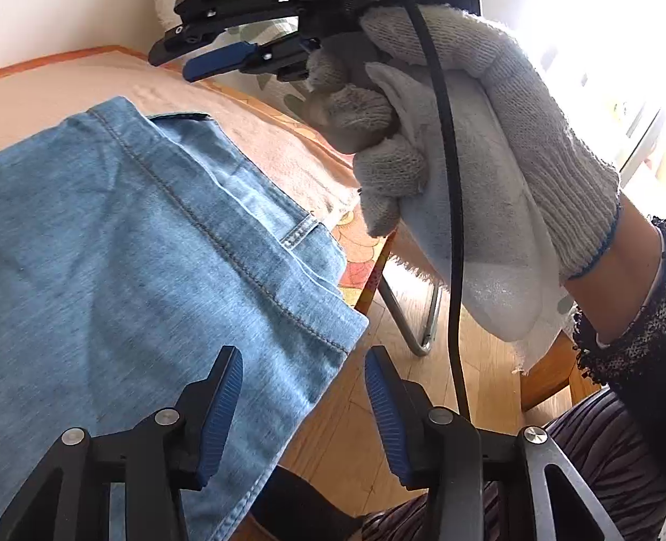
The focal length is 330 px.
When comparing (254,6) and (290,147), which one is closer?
(254,6)

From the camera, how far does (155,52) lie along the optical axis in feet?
0.405

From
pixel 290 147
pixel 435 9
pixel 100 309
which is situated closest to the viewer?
pixel 435 9

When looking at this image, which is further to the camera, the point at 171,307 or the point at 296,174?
the point at 296,174

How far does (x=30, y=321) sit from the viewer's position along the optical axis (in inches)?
4.13

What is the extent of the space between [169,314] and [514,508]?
15.6 centimetres

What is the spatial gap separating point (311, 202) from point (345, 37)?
18.2 cm

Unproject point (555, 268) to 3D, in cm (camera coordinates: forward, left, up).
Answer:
(10.2, -8.3, 0.1)

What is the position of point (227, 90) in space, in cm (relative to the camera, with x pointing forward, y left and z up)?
(41.3, 15.0, 26.5)

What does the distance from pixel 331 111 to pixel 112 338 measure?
136 mm

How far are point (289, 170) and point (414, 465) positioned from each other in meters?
0.295

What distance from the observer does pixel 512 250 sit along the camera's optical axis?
0.351 feet

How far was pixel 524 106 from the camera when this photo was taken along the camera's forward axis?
0.092 m

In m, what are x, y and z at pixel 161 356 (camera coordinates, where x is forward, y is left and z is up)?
(0.130, 0.077, -0.039)

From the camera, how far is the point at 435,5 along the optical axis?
84 mm

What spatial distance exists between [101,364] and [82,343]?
0.048ft

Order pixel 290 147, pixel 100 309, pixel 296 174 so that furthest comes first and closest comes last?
pixel 290 147 > pixel 296 174 > pixel 100 309

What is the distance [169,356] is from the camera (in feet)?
0.433

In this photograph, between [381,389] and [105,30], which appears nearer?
[381,389]

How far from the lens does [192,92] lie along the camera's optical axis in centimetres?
36.2

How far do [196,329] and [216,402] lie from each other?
0.070 m

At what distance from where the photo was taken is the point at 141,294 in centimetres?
14.3

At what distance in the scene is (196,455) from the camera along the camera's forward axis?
0.207 ft
